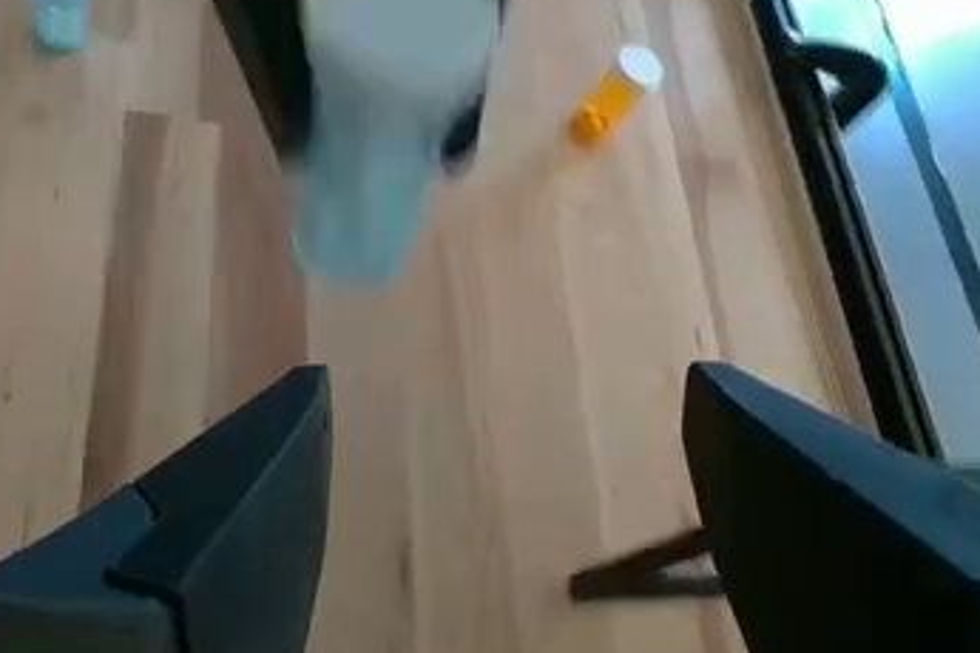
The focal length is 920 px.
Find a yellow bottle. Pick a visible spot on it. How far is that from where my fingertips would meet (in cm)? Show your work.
Where the fingertips would meet: at (525, 397), depth ~ 10.9 cm
Yellow bottle: at (634, 75), depth ~ 48.1 cm
Forward = object depth - fingertip depth = 48.1 - 10.9 = 37.2 cm
Right of the fingertips ~ 9.3 cm
Down from the fingertips ~ -10.5 cm
Distance = sqrt(forward**2 + right**2 + down**2) = sqrt(37.2**2 + 9.3**2 + (-10.5)**2) = 39.8 cm
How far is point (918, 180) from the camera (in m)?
2.055
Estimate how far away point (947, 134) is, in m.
2.178
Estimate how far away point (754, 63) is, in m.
0.619
